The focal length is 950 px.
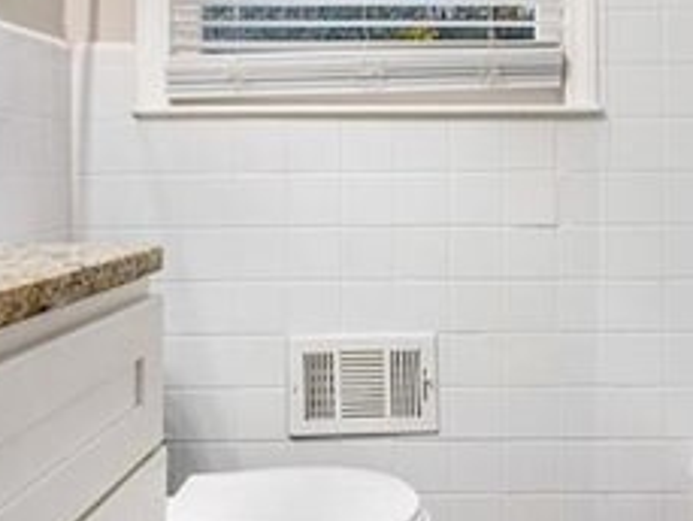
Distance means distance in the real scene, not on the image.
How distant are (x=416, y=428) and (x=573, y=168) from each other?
625mm

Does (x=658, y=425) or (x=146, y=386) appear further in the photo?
(x=658, y=425)

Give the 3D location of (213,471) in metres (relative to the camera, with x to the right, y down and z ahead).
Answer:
(-0.27, 0.43, 2.03)

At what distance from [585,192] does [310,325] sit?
2.07ft

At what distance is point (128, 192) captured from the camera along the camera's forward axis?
6.66 feet

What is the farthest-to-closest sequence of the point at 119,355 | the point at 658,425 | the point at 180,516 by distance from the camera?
the point at 658,425 → the point at 180,516 → the point at 119,355

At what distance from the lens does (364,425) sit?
6.52 ft

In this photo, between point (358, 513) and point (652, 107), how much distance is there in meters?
0.99

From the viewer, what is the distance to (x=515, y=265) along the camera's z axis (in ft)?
6.38

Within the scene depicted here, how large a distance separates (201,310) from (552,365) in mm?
733

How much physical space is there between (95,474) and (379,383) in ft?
3.61

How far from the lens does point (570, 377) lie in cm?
195

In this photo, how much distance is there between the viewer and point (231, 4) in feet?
6.60

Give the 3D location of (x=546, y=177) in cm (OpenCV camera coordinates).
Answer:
(41, -17, 192)

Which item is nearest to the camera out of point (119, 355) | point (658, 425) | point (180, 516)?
point (119, 355)

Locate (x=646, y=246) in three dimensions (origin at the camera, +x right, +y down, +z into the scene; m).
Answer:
(0.62, -0.03, 1.92)

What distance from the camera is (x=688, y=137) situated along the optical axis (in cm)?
189

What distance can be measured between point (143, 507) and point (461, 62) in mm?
1196

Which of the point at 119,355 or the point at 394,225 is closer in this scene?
the point at 119,355

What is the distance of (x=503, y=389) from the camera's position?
6.45ft

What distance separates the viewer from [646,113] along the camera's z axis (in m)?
1.90

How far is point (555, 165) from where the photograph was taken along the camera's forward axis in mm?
1921

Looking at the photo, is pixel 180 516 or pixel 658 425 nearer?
pixel 180 516
